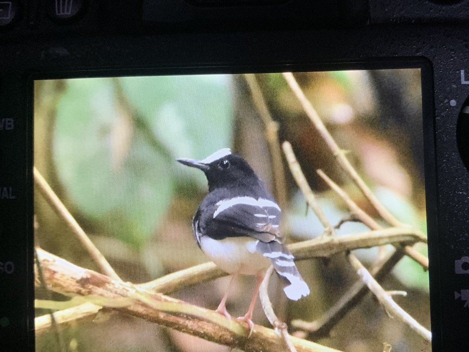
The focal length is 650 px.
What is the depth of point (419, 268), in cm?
10.9
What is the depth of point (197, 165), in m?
0.109
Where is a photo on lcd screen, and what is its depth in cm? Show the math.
Pixel: (230, 221)
Edges: (35, 227), (424, 215)
Apparent span = √((424 − 35)² + (227 − 215)²) = 389 px
Real span ≈ 6.5 cm
Distance from the camera = focal length × real span ÷ apparent span = 650 × 6.5 ÷ 389 = 10.9 cm
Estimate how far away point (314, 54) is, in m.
0.110
